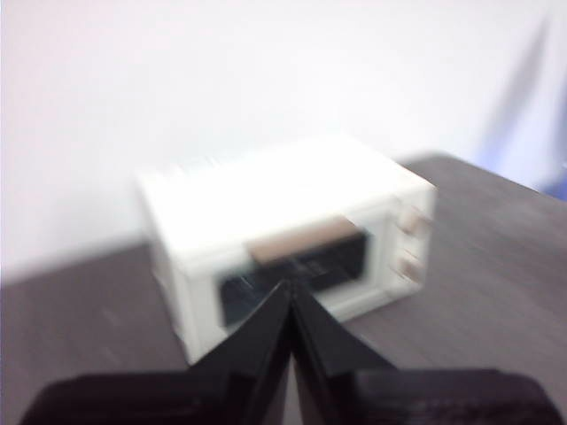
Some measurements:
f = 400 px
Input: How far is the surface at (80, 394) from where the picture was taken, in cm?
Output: Estimated at 5.4 centimetres.
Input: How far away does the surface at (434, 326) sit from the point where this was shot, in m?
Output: The depth is 0.597 metres.
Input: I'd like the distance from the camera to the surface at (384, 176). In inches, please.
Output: It's 22.1 inches away.
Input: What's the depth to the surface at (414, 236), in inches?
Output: That's 22.6 inches.
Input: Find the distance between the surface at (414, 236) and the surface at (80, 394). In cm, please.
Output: approx 56.0 centimetres
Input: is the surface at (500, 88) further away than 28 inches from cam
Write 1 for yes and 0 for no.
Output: 1
